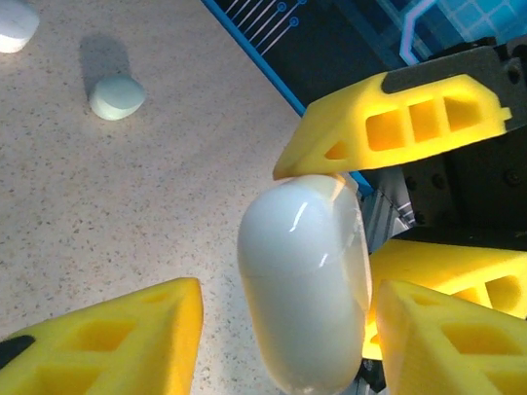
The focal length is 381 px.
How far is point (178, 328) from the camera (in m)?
0.076
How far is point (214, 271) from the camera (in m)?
0.372
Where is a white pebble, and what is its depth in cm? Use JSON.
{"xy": [5, 23], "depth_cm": 33.1}
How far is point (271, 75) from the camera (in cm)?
76.3
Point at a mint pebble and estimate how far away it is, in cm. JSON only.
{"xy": [118, 96], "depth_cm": 37.8}
